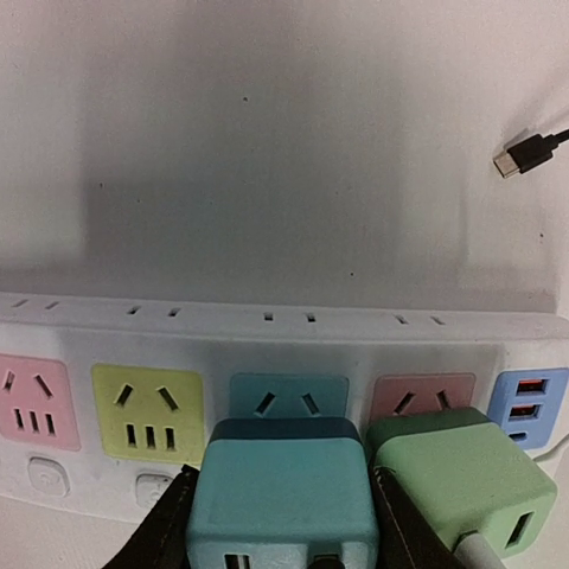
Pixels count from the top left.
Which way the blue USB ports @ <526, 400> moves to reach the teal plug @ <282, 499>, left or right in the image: left.
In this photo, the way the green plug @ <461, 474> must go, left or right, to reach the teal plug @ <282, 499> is left.
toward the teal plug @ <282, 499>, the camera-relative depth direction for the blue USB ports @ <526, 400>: closer
